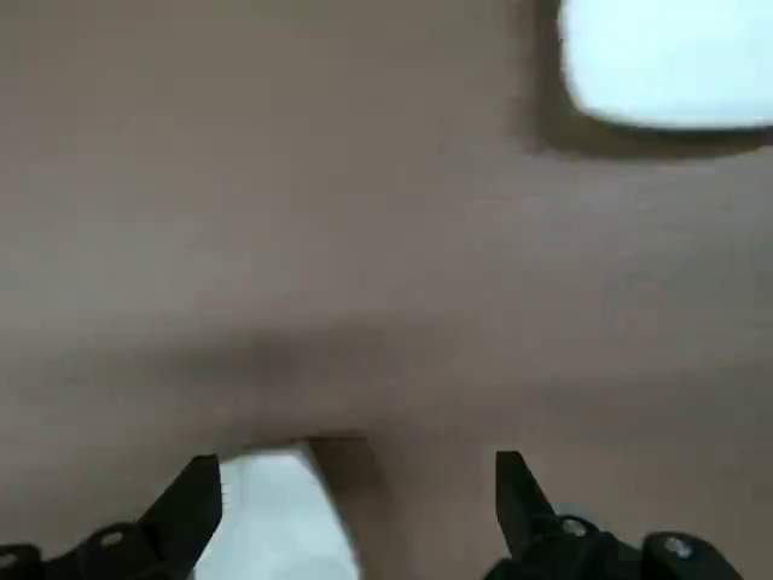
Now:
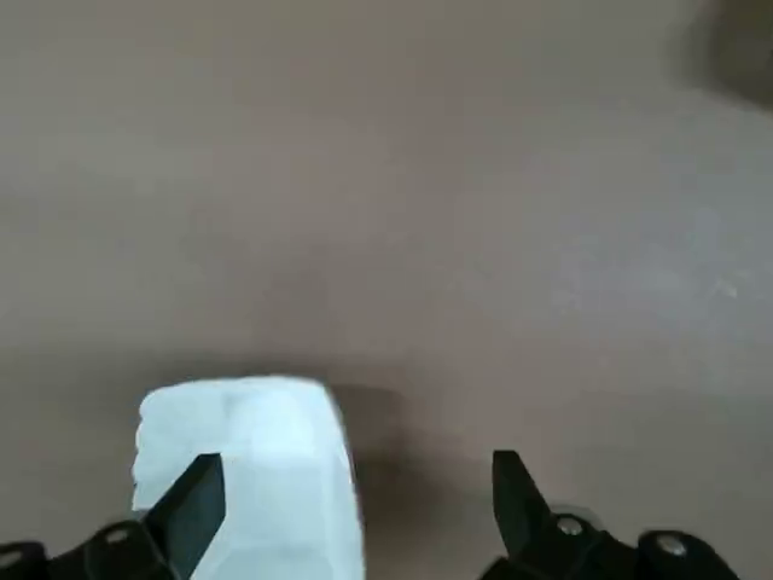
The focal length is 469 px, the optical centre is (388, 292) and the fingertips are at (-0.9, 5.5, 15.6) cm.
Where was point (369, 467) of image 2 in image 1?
[356, 483]
